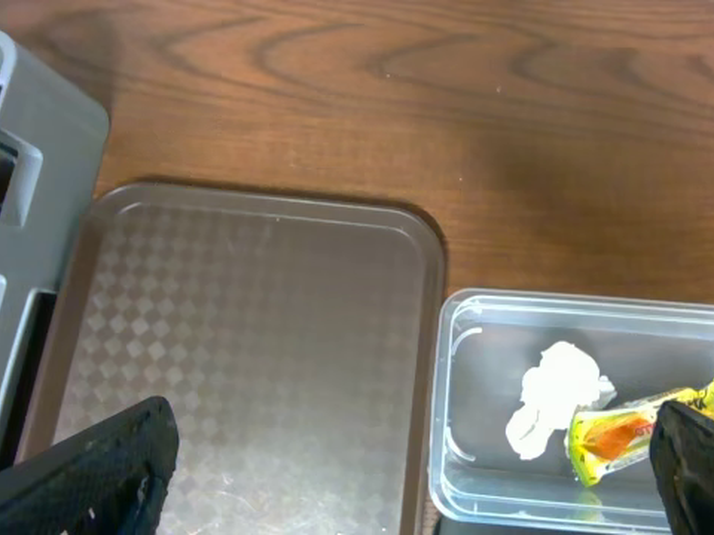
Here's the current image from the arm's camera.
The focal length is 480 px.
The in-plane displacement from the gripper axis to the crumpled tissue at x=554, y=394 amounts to 0.105 metres right and 0.160 metres down.
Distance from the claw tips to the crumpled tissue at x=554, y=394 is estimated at 0.284 metres.
